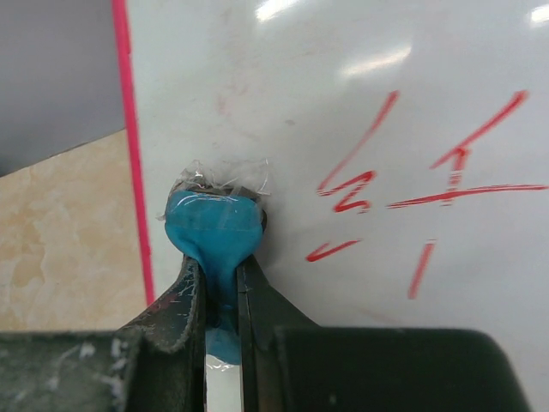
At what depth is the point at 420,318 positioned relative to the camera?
13.3cm

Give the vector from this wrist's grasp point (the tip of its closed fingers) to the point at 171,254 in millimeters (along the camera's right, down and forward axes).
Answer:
(-27, -1, 9)

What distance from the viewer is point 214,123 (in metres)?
0.135

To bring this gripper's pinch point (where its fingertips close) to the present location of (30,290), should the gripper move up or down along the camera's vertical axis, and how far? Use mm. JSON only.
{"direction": "down", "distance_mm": 43}

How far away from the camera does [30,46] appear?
30.2 centimetres

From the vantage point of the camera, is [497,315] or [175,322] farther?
[497,315]

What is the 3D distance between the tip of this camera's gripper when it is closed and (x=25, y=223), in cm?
24.1

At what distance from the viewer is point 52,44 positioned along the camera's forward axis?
30.8cm

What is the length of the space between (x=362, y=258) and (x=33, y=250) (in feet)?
0.884

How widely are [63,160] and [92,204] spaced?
0.211 feet

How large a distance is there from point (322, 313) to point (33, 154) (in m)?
0.384

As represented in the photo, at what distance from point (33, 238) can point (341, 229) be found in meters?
0.269

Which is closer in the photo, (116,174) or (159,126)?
(159,126)

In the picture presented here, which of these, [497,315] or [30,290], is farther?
[30,290]

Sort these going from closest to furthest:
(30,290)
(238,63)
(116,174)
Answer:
(238,63), (30,290), (116,174)

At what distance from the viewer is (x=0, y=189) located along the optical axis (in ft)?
1.031

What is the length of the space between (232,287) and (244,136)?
0.056 meters

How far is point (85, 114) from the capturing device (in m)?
0.372

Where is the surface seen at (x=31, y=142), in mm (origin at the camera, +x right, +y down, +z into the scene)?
(-259, -68, 371)

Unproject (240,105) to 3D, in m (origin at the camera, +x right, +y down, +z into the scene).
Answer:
(-0.012, -0.036, 0.132)

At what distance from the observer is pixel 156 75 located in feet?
0.436

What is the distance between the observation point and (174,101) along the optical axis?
0.136m

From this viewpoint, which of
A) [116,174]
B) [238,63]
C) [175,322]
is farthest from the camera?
[116,174]

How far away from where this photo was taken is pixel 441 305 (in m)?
0.131

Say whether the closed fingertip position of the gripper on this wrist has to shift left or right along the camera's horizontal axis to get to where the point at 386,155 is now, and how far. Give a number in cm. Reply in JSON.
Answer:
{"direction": "right", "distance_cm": 5.5}

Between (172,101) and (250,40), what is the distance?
1.42 inches

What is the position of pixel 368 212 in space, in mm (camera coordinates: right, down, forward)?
(32, 2, 132)
